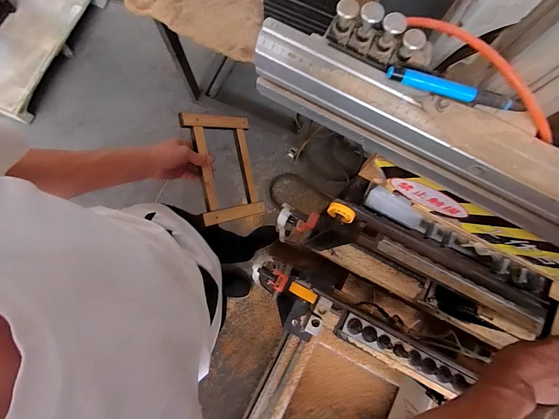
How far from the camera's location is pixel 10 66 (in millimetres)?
1755

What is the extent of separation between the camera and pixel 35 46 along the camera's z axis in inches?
69.88

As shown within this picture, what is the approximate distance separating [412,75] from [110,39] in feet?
7.134

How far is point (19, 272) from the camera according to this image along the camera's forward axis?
0.172 metres

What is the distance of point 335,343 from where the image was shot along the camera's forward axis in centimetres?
135.5

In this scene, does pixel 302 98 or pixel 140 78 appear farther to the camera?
pixel 140 78

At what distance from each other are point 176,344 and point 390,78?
333 mm

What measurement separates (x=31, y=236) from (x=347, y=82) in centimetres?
28.6

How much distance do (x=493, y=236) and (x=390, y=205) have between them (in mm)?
157

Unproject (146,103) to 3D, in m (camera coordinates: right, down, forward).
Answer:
(-0.806, -0.640, 1.736)

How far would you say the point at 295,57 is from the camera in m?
0.276

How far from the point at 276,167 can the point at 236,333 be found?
2.944 feet

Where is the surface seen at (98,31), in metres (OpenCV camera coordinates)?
(-1.145, -1.128, 1.822)

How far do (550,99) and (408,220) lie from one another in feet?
0.953

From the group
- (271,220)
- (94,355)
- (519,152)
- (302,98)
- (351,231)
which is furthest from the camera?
(271,220)

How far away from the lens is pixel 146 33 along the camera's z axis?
174.1 cm

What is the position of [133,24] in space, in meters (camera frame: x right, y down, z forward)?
(-0.892, -1.135, 1.760)

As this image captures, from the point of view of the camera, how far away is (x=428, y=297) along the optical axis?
898 mm

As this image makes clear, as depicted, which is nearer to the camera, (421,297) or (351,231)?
(351,231)

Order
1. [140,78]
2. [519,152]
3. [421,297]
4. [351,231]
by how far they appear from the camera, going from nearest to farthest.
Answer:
[519,152]
[351,231]
[421,297]
[140,78]

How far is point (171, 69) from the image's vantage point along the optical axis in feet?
5.506

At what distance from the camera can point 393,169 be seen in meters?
0.360

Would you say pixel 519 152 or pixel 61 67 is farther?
pixel 61 67
